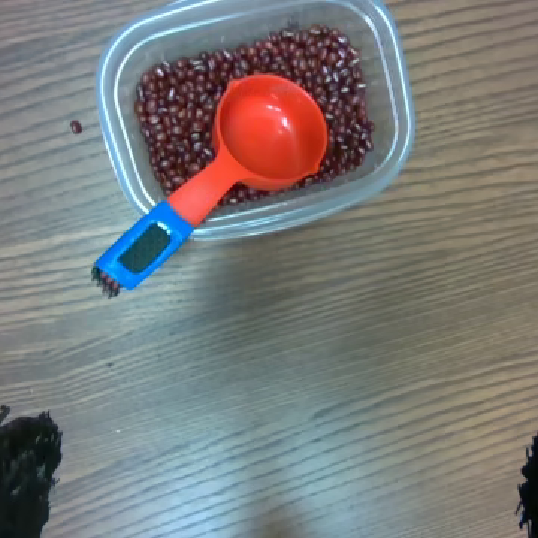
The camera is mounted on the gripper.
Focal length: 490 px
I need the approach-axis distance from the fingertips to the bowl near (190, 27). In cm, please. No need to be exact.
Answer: That'd be 20 centimetres.
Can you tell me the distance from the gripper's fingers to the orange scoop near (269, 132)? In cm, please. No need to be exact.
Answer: Around 21 centimetres to the orange scoop near (269, 132).
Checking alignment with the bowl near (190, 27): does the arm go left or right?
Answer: Left!
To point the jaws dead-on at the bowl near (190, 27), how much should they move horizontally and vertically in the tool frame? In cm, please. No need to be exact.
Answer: It's 6 centimetres to the left and 8 centimetres up.
